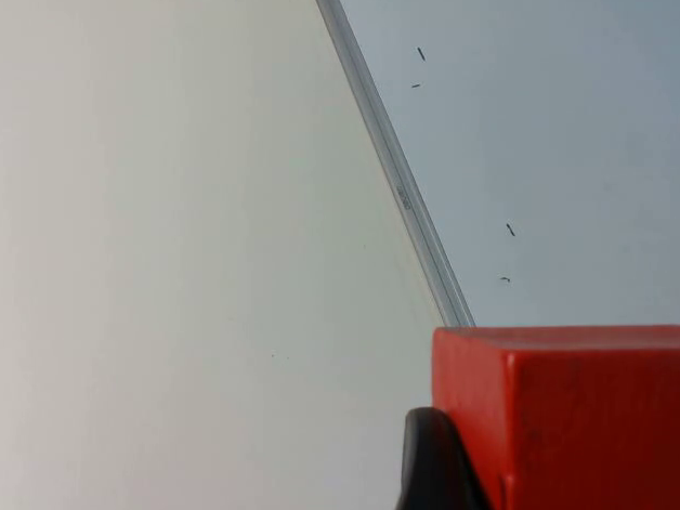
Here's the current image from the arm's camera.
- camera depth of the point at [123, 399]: 0.406m
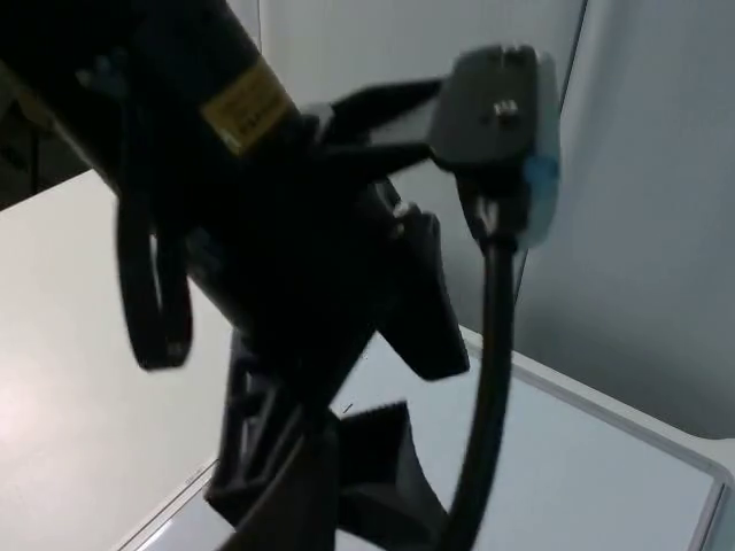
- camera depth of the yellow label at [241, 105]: 0.169m
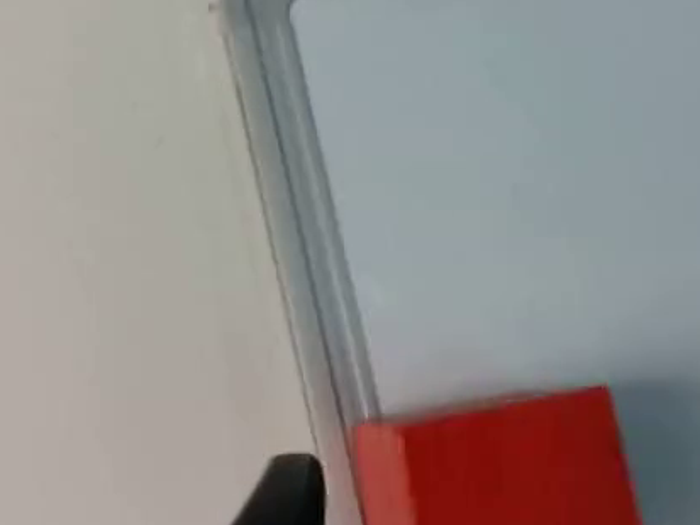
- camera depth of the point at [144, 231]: 0.266m
